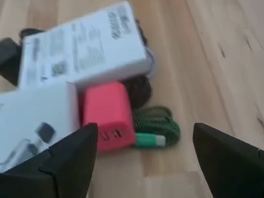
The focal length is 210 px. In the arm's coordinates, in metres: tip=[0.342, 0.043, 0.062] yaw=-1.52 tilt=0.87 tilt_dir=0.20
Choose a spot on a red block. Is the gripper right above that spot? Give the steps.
Red block: at (106, 125)
Spot straight below the gripper: (155, 160)
Error right in the picture ≈ -0.029 m
Error up in the picture ≈ 0.014 m
Picture right, in the arm's axes = (cos(yaw), sin(yaw)) = (cos(-1.52), sin(-1.52)) = (0.051, -0.999)
Picture up, in the arm's axes = (-sin(yaw), cos(yaw)) = (0.999, 0.051)
Move = error right * picture right + error up * picture up = -0.029 * (0.051, -0.999) + 0.014 * (0.999, 0.051) = (0.013, 0.030) m
New position = tip + move = (0.342, 0.043) + (0.013, 0.030) = (0.355, 0.073) m
Length of the move = sqrt(0.013^2 + 0.030^2) = 0.033 m
Lined up (within 0.02 m)? 0.033 >= 0.02, so no
